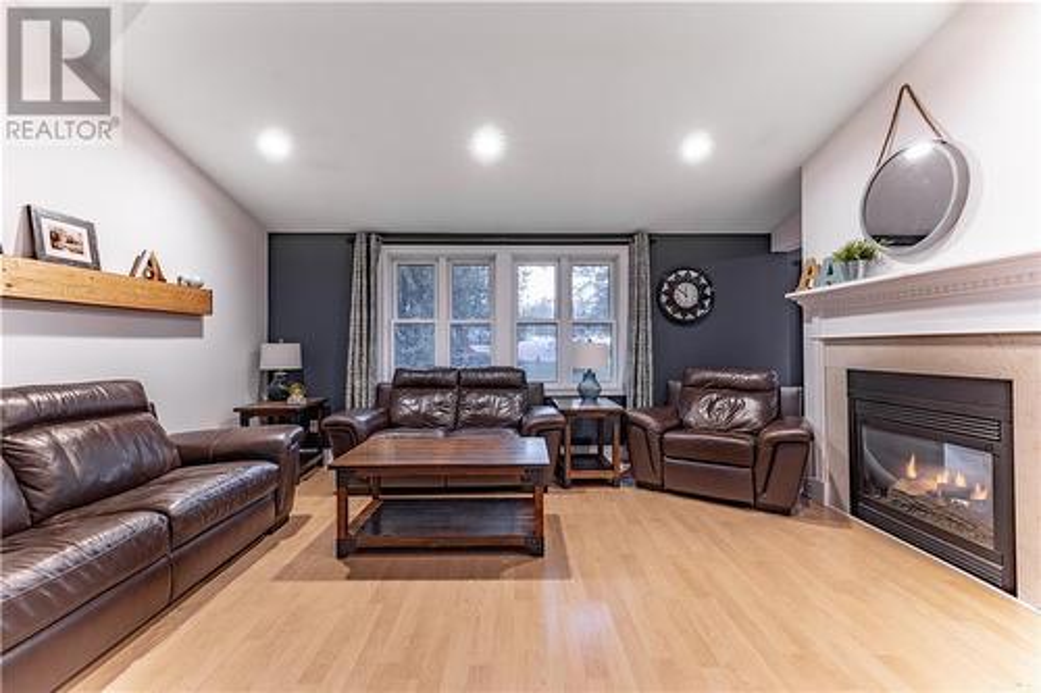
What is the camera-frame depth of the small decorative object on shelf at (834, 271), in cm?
340.4
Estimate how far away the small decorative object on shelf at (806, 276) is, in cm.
379.3
